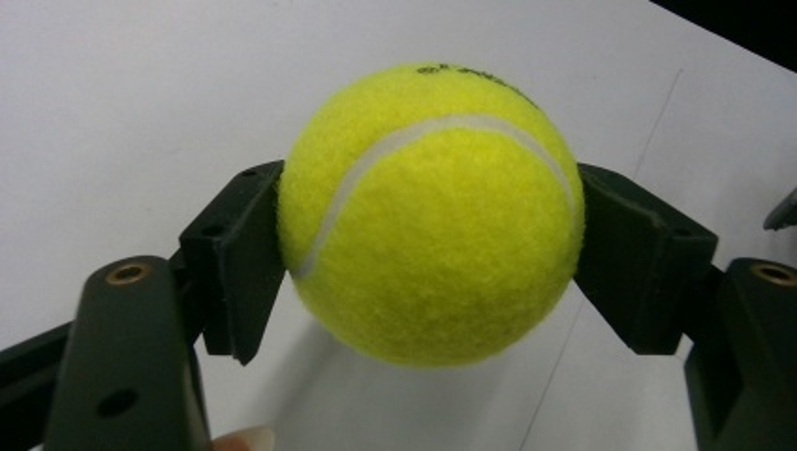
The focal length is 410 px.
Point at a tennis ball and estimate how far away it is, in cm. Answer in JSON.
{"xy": [429, 211], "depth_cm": 5.9}
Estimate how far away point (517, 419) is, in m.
0.14
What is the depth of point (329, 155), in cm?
6.6
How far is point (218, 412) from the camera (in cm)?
12.8
